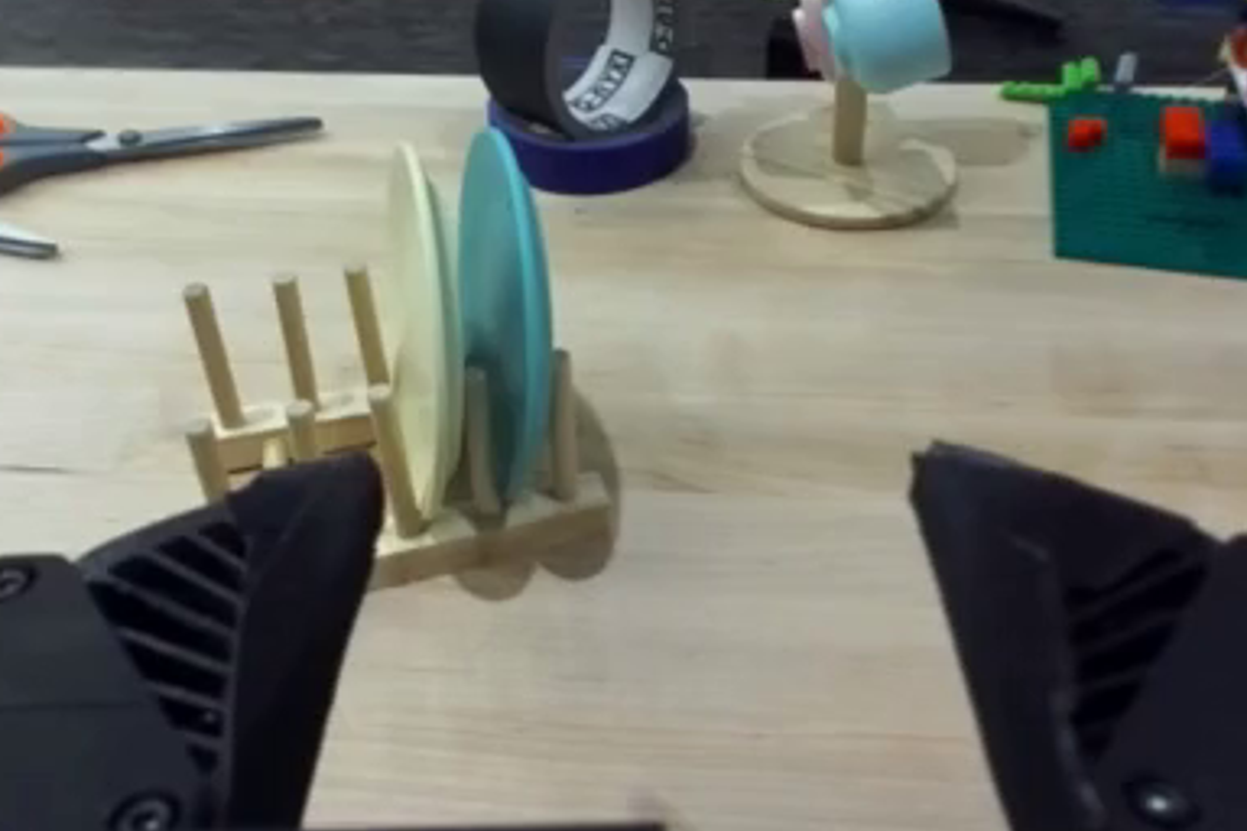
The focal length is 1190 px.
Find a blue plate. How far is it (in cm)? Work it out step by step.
Position in the image: (508, 313)
Opposite edges: (489, 130), (522, 492)
Size in pixels = √((522 - 489)² + (492 - 130)²) = 364 px
Real size ≈ 10.6 cm
Distance from the camera = focal length × real size / size in pixels = 1190 × 10.6 / 364 = 34.7 cm
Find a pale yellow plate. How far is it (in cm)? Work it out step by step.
Position in the image: (420, 306)
Opposite edges: (397, 151), (445, 485)
Size in pixels = √((445 - 397)² + (485 - 151)²) = 337 px
Real size ≈ 10.3 cm
Distance from the camera = focal length × real size / size in pixels = 1190 × 10.3 / 337 = 36.4 cm
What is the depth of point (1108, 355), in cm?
45.5
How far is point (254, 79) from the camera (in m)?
0.646
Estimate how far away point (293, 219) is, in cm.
53.7
